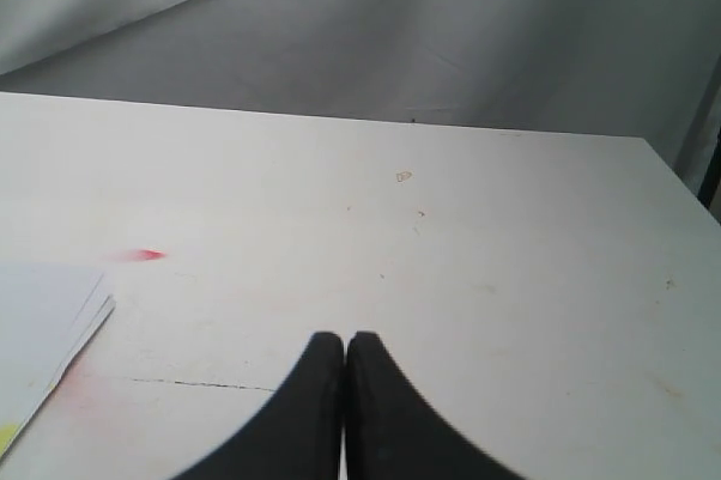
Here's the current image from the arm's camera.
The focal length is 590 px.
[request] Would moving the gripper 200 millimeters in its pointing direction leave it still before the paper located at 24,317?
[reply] Yep
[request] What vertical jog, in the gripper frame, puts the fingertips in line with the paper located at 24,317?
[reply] Down 103 millimeters
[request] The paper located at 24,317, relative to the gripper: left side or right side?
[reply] Left
